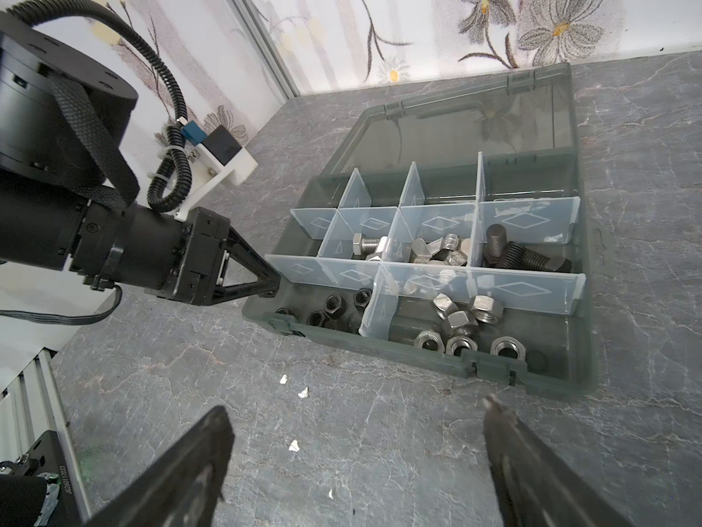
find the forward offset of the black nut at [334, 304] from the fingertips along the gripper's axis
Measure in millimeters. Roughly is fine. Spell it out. two hundred six millimetres
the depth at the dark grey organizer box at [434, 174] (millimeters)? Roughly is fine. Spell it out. three hundred twenty-four millimetres
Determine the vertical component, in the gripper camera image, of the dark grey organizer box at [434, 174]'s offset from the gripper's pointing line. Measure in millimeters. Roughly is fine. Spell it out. up thirteen millimetres
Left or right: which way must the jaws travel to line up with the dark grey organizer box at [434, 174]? right
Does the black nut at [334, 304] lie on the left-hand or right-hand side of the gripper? left
